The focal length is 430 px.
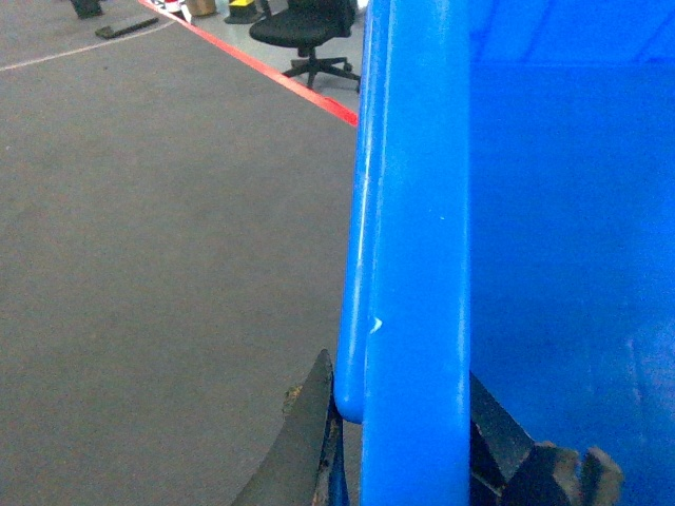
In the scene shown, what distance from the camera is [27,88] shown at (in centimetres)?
99.0

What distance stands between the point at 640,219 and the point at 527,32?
0.417 ft

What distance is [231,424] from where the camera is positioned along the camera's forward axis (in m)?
0.363

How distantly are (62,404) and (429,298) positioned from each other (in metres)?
0.439

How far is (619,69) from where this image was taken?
0.260 m

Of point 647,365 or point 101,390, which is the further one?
point 101,390

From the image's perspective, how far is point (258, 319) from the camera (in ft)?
1.468

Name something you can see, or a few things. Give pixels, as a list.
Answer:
- black office chair (307, 25)

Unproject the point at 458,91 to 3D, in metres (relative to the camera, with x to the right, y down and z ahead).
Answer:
(0.019, -0.030, 0.075)

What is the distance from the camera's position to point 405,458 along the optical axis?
6.2cm

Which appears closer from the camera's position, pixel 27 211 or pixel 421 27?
pixel 421 27

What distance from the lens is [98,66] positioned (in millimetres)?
1050

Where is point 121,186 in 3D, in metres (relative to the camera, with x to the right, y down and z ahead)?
(-0.360, -0.123, 0.678)

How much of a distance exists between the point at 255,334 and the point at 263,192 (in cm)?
26.3

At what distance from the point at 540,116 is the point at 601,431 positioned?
179mm

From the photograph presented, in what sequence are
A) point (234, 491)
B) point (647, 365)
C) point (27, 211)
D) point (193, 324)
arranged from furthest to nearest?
1. point (27, 211)
2. point (193, 324)
3. point (234, 491)
4. point (647, 365)

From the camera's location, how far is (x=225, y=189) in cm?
64.2

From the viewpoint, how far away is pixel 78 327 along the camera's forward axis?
0.456 meters
